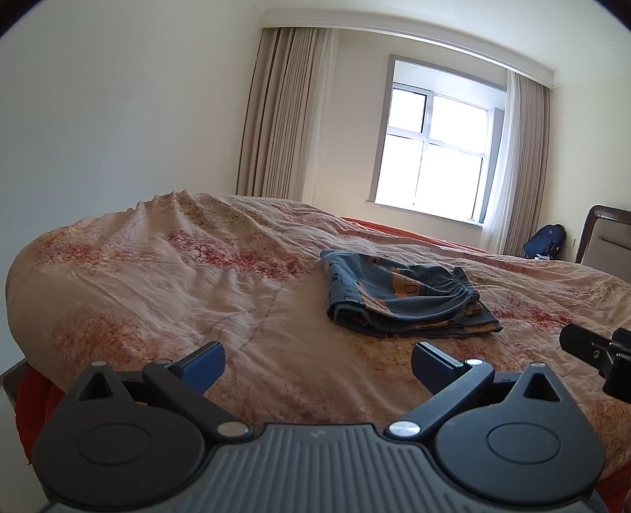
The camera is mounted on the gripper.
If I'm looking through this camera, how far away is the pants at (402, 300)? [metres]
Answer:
0.341 metres
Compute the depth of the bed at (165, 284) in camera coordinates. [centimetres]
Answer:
31.3 centimetres
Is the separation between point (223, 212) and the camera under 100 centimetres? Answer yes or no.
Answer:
Yes
